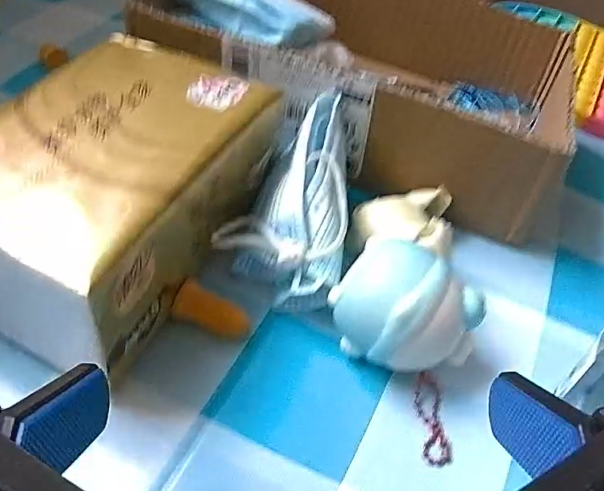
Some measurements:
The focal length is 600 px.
depth of the gold tissue pack at (x=91, y=161)
Tell me briefly.
Roughly 0.190 m.
How far off is the cardboard box at (x=472, y=161) from whoever took this picture? Tell me briefly.
Somewhere near 0.252 m.
How far is the pale blue soft toy at (x=405, y=307) from me, looking through this camera? Tell me briefly.
Looks like 0.193 m.
